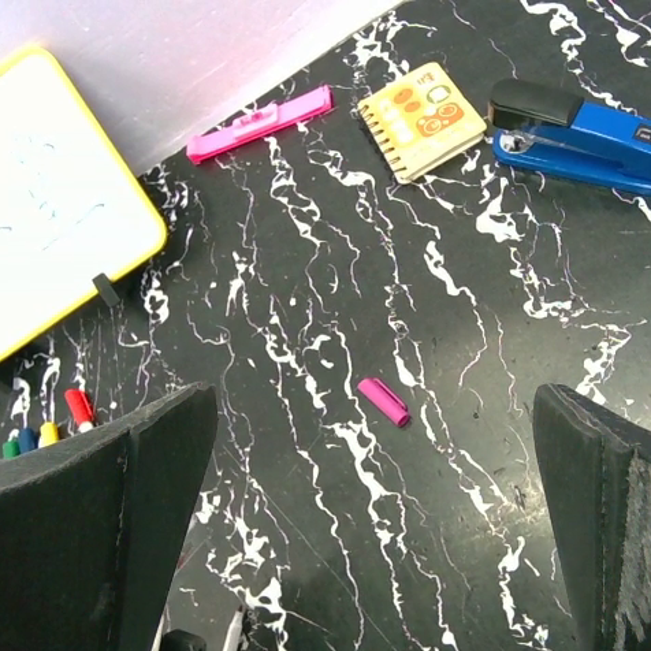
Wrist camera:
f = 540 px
Would a person carrying the blue stapler over to the magenta pen cap at [384, 402] have to move it toward the right or the left side of the photo? Format: JSON
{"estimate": "left"}
In the picture, does the path from the blue stapler to the magenta pen cap at [384, 402] go down or up? Format: JSON
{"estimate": "down"}
